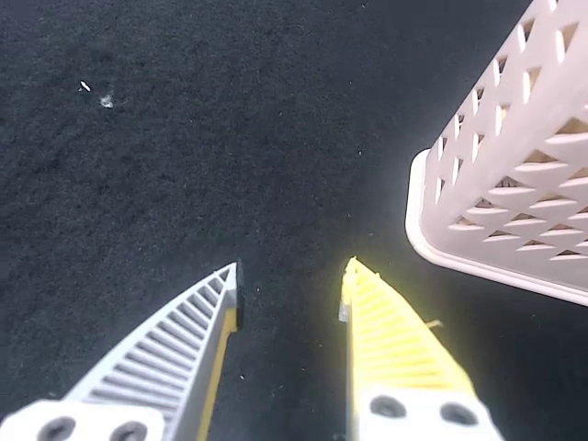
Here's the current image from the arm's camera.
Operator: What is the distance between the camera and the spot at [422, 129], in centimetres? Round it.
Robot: 24 centimetres.
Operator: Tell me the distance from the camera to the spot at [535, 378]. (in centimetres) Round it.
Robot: 18 centimetres.
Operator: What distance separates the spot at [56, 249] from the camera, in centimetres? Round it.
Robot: 18 centimetres.
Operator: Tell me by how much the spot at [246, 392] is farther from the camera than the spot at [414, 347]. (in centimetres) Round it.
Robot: 7 centimetres.
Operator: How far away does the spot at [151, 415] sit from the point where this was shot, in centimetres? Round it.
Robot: 7 centimetres.
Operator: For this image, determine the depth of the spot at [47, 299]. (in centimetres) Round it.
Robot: 17 centimetres.
